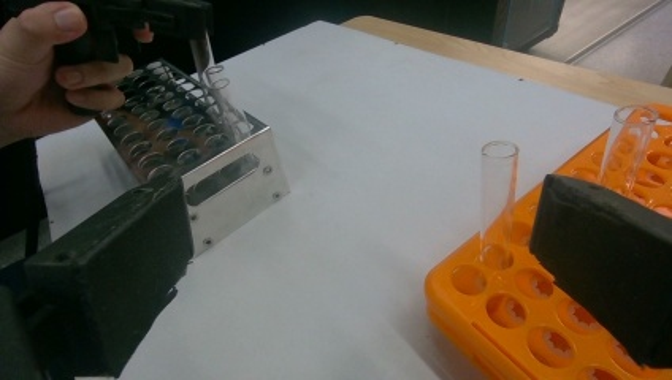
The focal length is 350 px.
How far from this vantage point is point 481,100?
1.252ft

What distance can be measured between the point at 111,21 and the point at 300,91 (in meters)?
0.249

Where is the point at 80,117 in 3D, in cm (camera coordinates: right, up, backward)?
(-22.7, 6.4, -30.3)

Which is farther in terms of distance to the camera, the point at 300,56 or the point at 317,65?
the point at 300,56

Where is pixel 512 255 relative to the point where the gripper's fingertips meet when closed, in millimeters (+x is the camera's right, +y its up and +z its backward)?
(88, -30, -76)

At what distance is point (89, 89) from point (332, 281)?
25.2cm

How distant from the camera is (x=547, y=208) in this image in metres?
0.078

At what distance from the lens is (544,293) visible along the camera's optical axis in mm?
172

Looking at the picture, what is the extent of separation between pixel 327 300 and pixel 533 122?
26.9 centimetres

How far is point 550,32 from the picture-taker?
179.3 cm

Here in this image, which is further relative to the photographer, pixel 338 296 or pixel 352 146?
pixel 352 146

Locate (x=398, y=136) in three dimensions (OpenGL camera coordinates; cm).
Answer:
(6.5, 5.5, -35.6)

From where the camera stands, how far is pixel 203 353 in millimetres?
221

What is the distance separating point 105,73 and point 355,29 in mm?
468

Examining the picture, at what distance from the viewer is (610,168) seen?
0.174m

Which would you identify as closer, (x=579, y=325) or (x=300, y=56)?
(x=579, y=325)

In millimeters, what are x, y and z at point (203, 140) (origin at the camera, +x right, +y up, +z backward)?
(-104, 39, -270)

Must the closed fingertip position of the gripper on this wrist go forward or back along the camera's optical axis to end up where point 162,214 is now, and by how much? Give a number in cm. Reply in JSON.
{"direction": "back", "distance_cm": 3.9}

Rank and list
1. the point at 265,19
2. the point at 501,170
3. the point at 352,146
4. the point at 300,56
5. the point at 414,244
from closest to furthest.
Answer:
the point at 501,170 < the point at 414,244 < the point at 352,146 < the point at 300,56 < the point at 265,19

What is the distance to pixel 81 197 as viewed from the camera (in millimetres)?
362

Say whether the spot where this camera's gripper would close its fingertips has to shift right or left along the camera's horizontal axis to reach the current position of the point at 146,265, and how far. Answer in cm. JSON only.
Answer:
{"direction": "left", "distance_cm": 4.6}

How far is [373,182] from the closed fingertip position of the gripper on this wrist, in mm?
203

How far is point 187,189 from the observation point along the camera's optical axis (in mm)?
249

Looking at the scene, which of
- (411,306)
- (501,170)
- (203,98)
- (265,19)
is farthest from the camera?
(265,19)

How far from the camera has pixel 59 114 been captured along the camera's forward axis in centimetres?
29.5

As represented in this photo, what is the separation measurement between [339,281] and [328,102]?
251 mm

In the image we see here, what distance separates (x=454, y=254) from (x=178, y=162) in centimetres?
20.1
